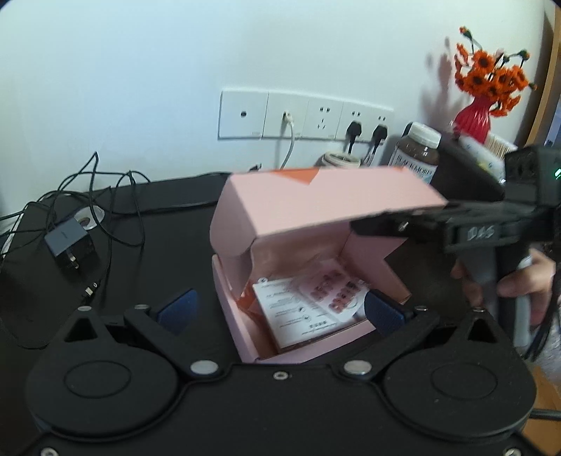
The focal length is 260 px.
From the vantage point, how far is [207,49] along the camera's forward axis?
1.137 feet

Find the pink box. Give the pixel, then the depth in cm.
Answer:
(309, 281), 28.2 cm

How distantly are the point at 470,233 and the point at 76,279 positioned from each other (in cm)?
38.9

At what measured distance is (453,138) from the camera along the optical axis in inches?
21.71

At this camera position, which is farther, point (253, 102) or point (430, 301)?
point (253, 102)

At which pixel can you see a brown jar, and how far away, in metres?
[417, 151], 0.440 metres

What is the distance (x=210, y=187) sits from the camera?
1.461 feet

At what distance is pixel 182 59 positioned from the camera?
0.342 m

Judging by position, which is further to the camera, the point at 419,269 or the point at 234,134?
the point at 234,134

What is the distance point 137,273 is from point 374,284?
28.1 centimetres

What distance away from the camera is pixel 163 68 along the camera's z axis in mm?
337

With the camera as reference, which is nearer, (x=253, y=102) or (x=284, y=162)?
(x=253, y=102)

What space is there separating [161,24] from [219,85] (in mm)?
156

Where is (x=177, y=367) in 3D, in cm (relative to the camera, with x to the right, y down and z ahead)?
(-2.8, 3.7, 6.0)

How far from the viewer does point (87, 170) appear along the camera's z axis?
0.373m

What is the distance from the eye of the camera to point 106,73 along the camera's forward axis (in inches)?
11.63

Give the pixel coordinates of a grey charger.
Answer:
(70, 246)

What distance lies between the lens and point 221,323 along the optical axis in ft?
0.840

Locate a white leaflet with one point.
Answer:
(295, 316)

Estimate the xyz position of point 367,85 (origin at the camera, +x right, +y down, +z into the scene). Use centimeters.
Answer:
(19.1, -32.1, 50.2)

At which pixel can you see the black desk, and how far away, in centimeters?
[168,210], 38.0 centimeters

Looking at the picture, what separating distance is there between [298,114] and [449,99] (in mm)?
532
